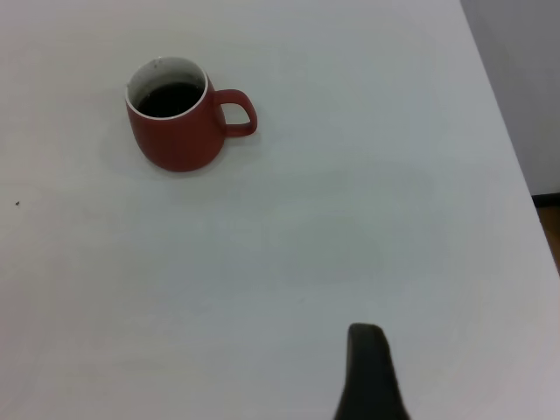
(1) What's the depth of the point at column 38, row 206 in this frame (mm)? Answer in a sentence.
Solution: The distance from the camera to the point at column 38, row 206 is 541 mm.
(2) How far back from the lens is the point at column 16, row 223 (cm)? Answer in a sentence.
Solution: The z-distance from the camera to the point at column 16, row 223 is 53.3 cm.
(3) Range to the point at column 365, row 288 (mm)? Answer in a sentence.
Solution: From the lens, the point at column 365, row 288 is about 491 mm away.
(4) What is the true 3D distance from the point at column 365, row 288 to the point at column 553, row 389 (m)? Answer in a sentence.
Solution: From the point at column 365, row 288 to the point at column 553, row 389 it is 0.173 m.
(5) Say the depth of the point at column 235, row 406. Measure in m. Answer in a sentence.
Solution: In camera coordinates, the point at column 235, row 406 has a depth of 0.445 m.
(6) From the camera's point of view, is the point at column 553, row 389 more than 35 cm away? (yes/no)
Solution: Yes
